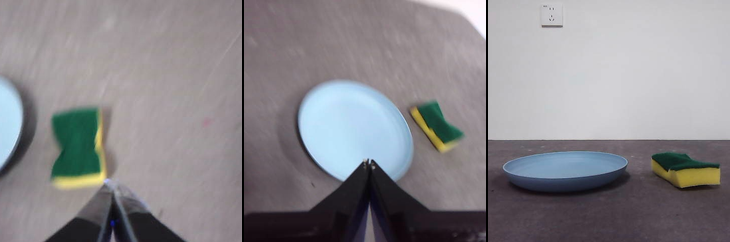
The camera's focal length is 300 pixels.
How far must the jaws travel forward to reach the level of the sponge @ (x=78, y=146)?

around 230 millimeters

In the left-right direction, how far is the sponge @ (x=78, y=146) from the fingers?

44 millimeters to the left

